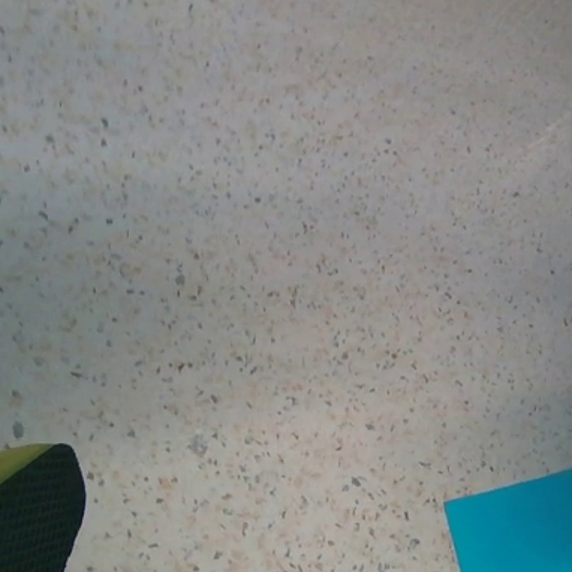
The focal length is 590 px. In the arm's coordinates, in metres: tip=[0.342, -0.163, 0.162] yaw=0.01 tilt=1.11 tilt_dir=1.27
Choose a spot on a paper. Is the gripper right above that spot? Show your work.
Paper: pixel (556, 556)
Spot straight below the gripper: (136, 550)
Offset right in the image: about 0.209 m
Offset up in the image: about 0.010 m
Image right, in the arm's axes = (cos(yaw), sin(yaw)) = (cos(0.01), sin(0.01)) = (1.000, 0.010)
Image up, in the arm's axes = (-sin(yaw), cos(yaw)) = (-0.010, 1.000)
Move = offset right * image right + offset up * image up = 0.209 * (1.000, 0.010) + 0.010 * (-0.010, 1.000) = (0.209, 0.012) m
Goal = tip + move = (0.342, -0.163) + (0.209, 0.012) = (0.551, -0.151) m
Length of the move = sqrt(0.209^2 + 0.012^2) = 0.209 m
Lined up (within 0.02 m)? 0.209 >= 0.02, so no
